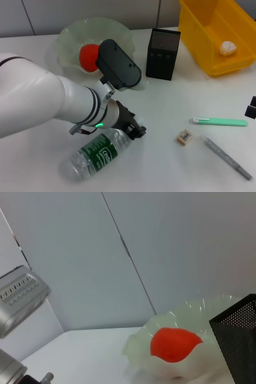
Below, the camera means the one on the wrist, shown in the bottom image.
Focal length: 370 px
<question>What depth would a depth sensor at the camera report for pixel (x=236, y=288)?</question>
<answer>Approx. 66.6 centimeters.</answer>
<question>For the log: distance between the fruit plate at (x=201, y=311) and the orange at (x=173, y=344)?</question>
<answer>Approx. 14.3 centimeters.</answer>
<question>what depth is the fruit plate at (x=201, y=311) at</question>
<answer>Approx. 67.8 centimeters.</answer>
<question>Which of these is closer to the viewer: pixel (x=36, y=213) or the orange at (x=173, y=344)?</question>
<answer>The orange at (x=173, y=344).</answer>
